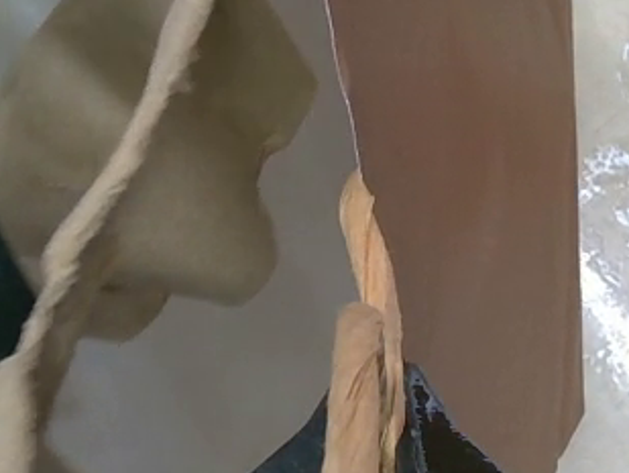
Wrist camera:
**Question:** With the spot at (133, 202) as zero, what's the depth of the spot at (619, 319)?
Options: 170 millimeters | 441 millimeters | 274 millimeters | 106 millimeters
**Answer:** 274 millimeters

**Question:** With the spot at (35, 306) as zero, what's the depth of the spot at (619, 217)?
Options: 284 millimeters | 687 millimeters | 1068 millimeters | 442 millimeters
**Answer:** 284 millimeters

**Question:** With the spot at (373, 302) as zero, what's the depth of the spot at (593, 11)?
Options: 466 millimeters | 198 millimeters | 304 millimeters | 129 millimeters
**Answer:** 304 millimeters

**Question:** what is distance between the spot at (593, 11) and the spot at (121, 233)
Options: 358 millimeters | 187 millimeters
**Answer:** 358 millimeters

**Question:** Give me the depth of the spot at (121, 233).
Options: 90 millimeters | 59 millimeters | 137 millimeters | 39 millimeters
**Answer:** 137 millimeters

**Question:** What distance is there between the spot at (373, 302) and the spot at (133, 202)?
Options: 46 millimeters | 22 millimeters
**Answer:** 46 millimeters

